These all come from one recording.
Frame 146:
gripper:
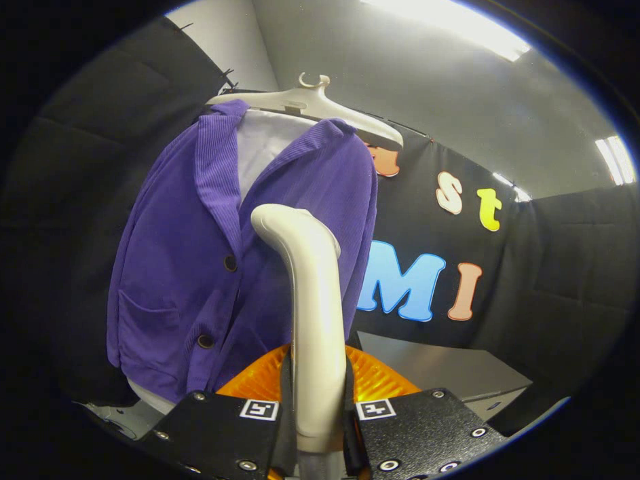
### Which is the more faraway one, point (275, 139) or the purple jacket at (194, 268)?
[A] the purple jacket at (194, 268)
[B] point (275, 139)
[B]

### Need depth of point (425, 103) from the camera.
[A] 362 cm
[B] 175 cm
[B]

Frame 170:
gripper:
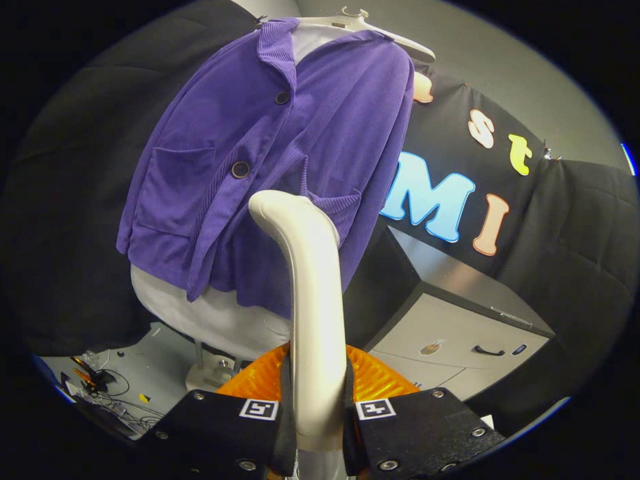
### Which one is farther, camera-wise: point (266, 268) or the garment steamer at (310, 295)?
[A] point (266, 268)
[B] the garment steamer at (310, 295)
[A]

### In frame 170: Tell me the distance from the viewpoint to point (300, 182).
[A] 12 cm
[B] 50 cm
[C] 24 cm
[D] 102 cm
[C]

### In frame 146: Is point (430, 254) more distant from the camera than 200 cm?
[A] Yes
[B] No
[B]

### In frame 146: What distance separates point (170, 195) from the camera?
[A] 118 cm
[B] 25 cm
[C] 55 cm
[B]

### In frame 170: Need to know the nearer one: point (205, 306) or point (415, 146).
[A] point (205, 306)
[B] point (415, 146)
[A]

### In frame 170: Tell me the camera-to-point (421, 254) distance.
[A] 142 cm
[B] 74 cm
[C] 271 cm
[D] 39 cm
[D]

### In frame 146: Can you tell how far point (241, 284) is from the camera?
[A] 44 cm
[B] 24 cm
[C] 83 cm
[B]

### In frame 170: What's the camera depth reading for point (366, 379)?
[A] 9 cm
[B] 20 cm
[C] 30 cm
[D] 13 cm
[A]

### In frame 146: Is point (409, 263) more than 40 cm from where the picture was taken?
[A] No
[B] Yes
[B]

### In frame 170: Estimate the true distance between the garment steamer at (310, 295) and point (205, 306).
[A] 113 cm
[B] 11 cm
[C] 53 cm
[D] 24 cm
[D]

